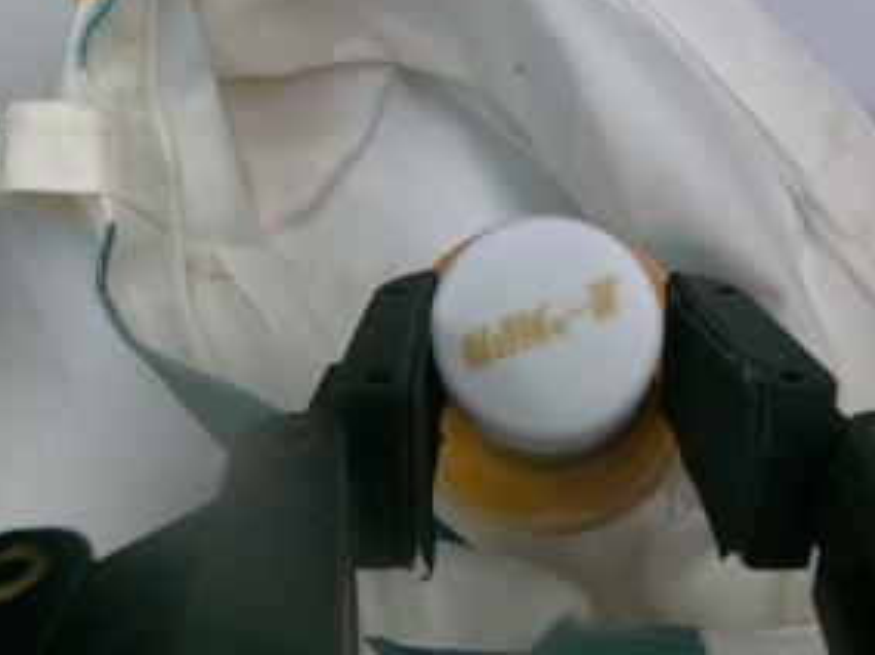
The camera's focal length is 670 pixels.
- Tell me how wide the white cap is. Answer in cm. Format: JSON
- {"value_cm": 3.0}
